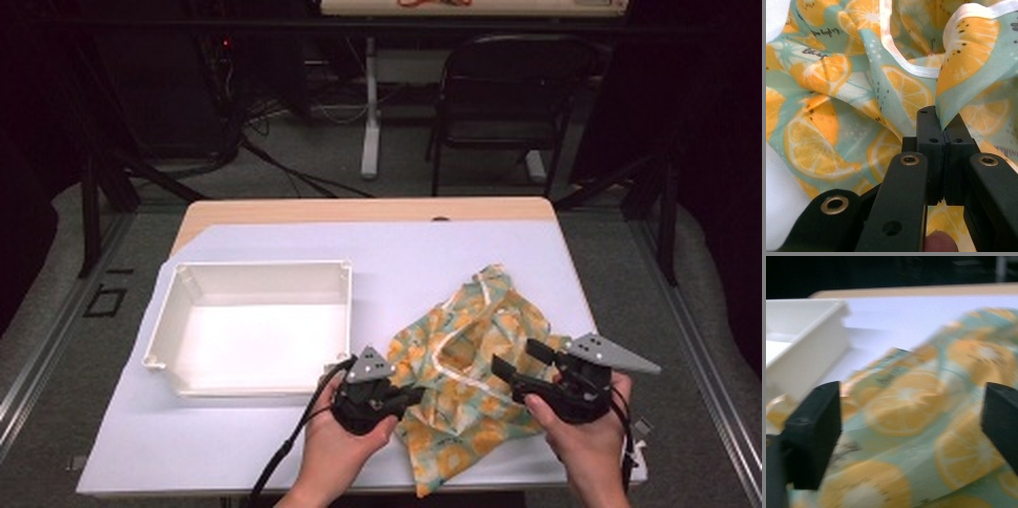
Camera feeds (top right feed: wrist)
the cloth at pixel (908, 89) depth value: 117 mm
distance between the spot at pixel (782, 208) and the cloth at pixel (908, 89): 105 mm
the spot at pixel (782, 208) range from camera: 146 mm
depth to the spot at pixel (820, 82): 144 mm
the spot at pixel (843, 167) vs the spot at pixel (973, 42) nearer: The spot at pixel (973, 42)
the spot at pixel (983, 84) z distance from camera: 90 mm
